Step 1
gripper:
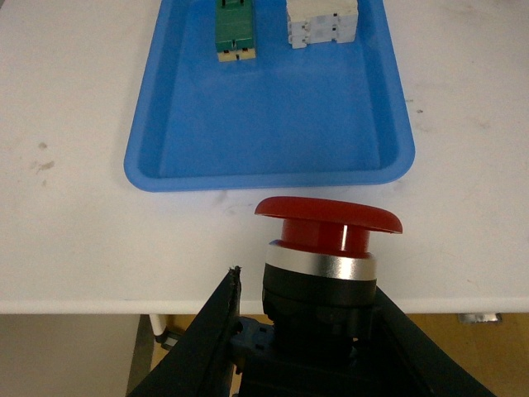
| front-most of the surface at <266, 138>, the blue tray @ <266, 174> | The blue tray @ <266, 174> |
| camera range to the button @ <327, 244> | 0.08 metres |
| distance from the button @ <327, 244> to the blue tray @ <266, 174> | 0.22 metres |
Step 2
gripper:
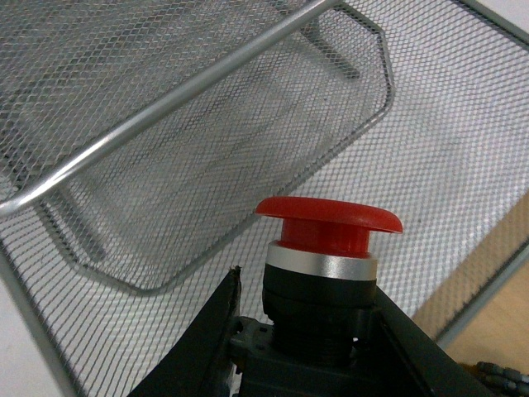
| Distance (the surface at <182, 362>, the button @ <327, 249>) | 0.04 metres |
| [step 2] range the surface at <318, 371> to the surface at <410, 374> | 0.02 metres |
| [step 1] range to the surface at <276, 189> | 0.32 metres |
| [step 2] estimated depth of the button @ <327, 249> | 0.08 metres |
